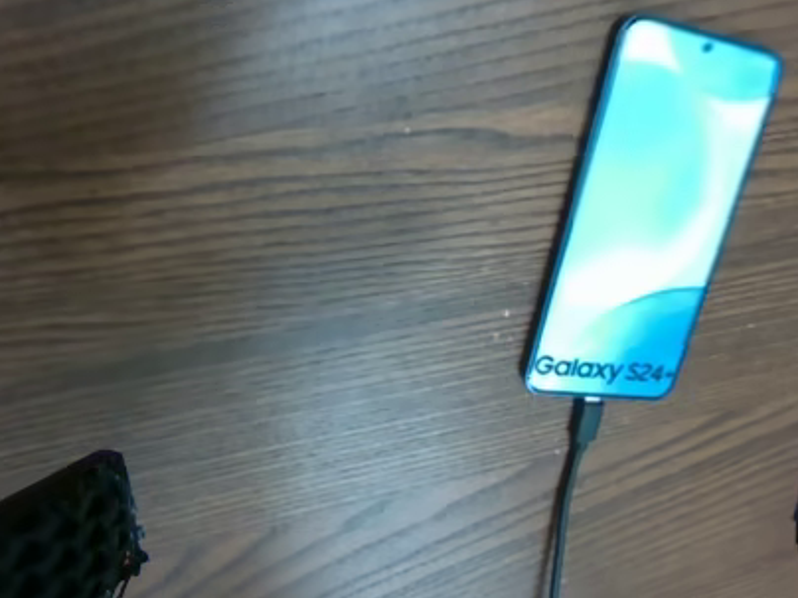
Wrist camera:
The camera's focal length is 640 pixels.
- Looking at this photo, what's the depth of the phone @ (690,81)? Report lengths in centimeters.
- 24.7cm
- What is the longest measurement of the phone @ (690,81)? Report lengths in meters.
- 0.156m
